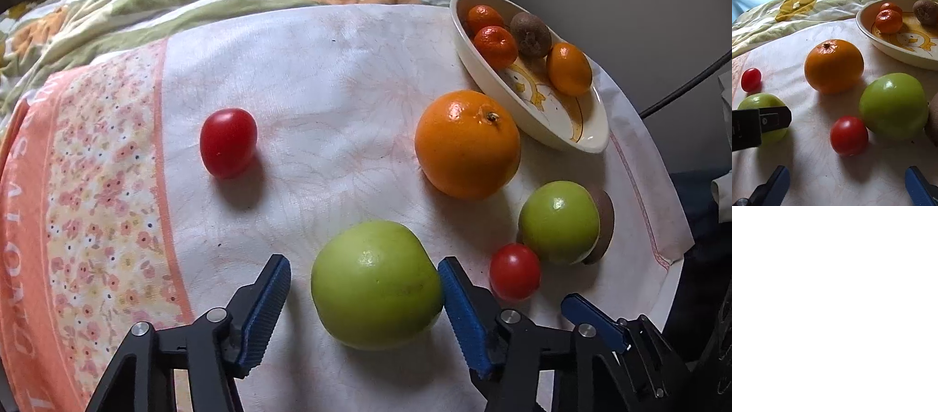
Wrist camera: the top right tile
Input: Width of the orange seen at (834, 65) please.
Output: About 5.9 cm across.
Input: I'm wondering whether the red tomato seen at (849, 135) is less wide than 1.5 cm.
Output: No.
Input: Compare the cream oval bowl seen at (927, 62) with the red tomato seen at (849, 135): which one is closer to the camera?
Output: Should be the red tomato.
